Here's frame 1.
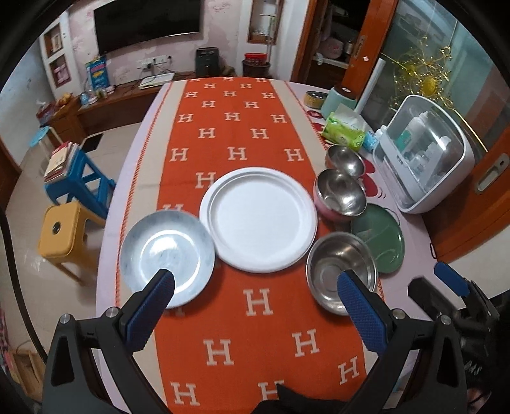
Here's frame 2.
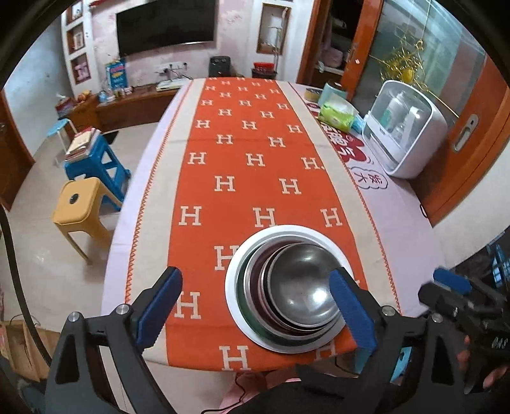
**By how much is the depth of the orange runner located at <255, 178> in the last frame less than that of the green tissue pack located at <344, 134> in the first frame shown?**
67 millimetres

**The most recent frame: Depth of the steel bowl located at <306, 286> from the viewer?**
230 millimetres

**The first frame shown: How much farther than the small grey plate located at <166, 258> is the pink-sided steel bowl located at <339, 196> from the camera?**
76 millimetres

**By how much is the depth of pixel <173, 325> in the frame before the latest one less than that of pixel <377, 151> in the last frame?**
287 millimetres

